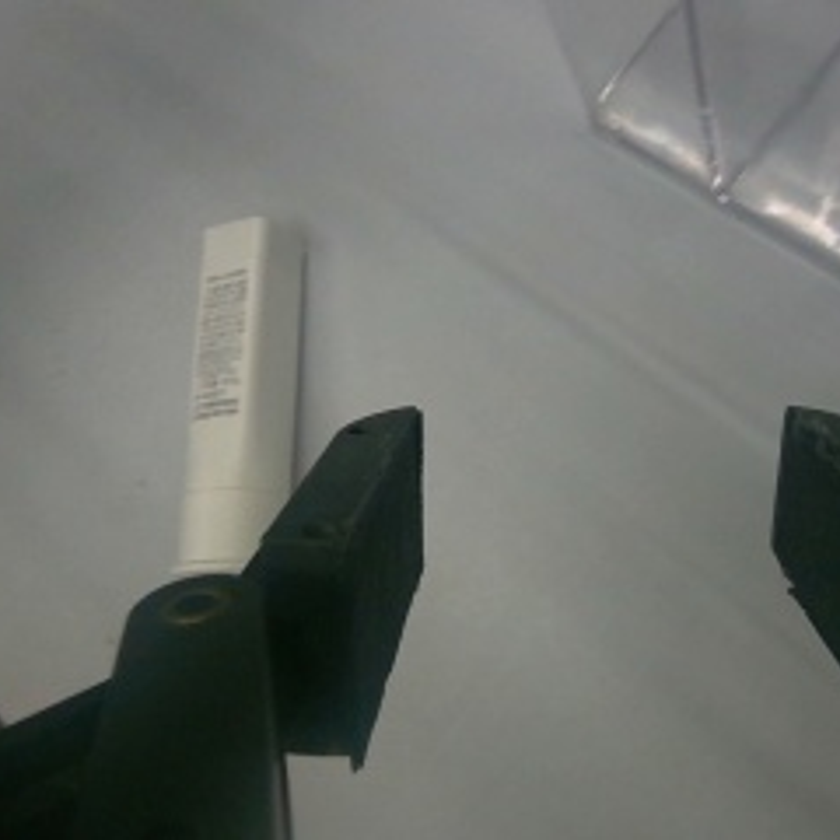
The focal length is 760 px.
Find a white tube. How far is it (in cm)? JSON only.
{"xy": [243, 393], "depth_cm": 19.1}
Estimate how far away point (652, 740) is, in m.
0.153
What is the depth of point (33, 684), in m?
0.206
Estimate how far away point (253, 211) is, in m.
0.228
